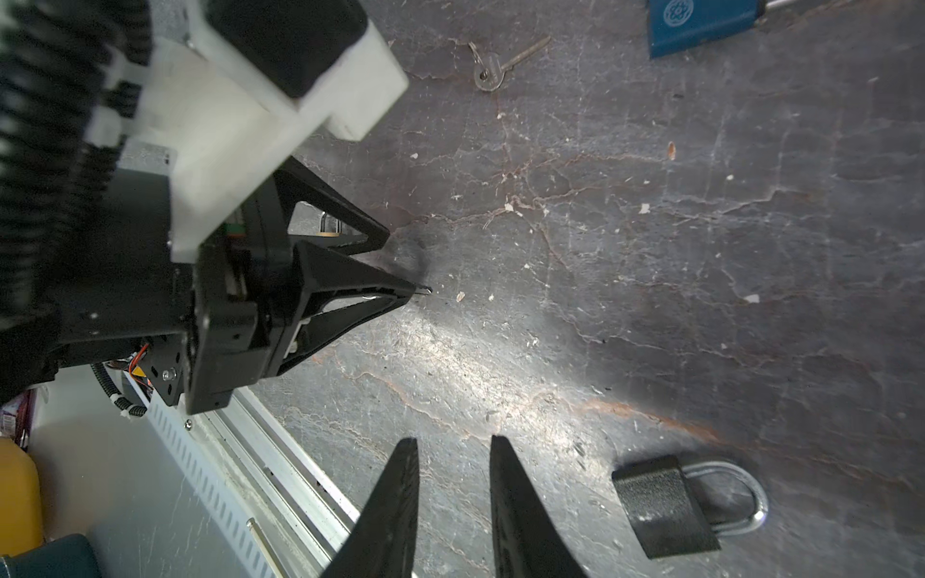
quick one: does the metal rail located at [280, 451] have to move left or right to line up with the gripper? Right.
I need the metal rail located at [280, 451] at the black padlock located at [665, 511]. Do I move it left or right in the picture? Right.
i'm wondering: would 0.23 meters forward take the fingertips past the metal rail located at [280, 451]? Yes.
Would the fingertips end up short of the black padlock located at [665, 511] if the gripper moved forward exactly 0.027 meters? No.
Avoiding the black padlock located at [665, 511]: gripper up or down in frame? Up.
